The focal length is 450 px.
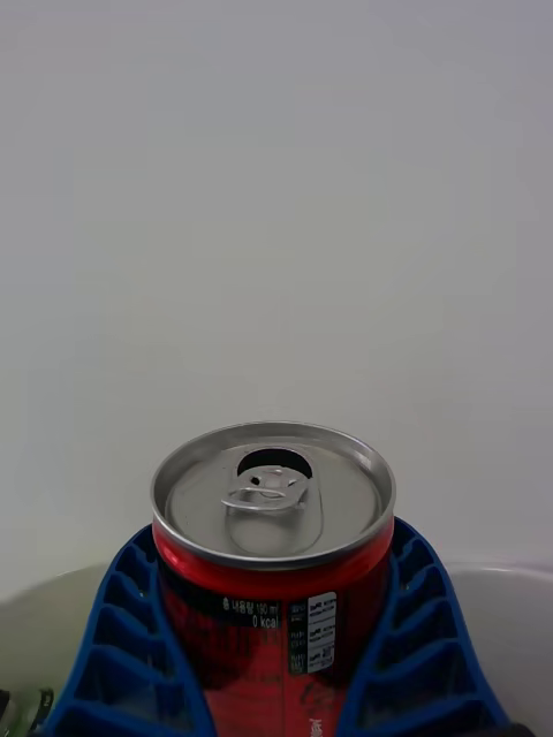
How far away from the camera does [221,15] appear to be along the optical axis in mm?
244

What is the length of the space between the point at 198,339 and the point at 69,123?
0.152m

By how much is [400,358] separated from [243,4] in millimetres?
213

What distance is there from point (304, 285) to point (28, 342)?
19.2 cm

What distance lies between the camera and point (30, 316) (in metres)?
0.298

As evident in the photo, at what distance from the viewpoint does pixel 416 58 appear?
235 millimetres

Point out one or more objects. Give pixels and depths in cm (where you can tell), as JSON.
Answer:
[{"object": "gray bin", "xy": [506, 576], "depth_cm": 25.8}, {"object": "can", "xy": [273, 542]}]

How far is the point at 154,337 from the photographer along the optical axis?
0.281 meters

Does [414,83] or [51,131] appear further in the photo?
[51,131]

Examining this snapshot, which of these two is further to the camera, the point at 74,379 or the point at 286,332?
the point at 74,379

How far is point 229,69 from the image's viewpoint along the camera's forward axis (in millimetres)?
247

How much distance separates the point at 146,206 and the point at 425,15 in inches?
7.10

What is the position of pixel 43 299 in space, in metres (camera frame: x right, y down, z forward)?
(-0.150, -0.045, 0.292)

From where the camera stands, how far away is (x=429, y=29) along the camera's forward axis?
0.232m

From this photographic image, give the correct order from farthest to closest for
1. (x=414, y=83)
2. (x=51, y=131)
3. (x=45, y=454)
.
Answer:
(x=45, y=454), (x=51, y=131), (x=414, y=83)

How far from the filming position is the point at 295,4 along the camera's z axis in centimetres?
23.8

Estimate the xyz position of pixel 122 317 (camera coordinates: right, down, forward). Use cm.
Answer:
(-9.5, -3.3, 28.2)

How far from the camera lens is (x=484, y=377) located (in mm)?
259
